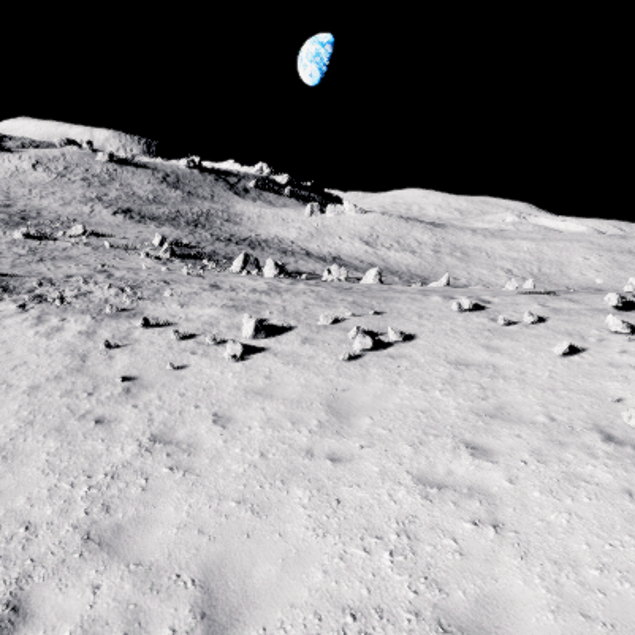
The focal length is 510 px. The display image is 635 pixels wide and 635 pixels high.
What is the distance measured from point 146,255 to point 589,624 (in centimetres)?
3868

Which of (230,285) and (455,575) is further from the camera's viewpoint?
(230,285)

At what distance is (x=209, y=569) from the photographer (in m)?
5.31

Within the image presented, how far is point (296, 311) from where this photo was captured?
49.5 ft

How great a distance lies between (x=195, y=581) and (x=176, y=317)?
34.3 feet

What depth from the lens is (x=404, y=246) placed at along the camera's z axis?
76.3 meters

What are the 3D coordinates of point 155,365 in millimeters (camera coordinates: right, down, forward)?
(-3552, 1085, 11058)

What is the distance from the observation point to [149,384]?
10.0 meters

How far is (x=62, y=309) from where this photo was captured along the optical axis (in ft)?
52.3

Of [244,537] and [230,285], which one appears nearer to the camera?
[244,537]

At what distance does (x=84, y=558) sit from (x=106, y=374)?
5532 mm

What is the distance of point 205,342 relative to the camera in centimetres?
1247

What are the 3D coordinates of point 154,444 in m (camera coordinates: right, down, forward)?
(-2.55, 2.00, 7.72)

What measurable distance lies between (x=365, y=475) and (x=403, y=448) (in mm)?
868

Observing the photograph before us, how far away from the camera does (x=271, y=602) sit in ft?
16.0

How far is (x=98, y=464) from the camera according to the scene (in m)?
7.23

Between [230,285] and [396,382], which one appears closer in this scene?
[396,382]

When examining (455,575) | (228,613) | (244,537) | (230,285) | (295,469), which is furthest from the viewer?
(230,285)

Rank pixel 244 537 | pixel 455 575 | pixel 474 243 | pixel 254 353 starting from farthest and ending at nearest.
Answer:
pixel 474 243
pixel 254 353
pixel 244 537
pixel 455 575

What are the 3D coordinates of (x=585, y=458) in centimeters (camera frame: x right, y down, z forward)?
(368, 196, 683)

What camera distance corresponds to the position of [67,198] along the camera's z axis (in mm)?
73959

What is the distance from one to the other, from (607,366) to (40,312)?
15.2 meters

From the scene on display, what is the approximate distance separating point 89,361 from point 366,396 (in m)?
6.41
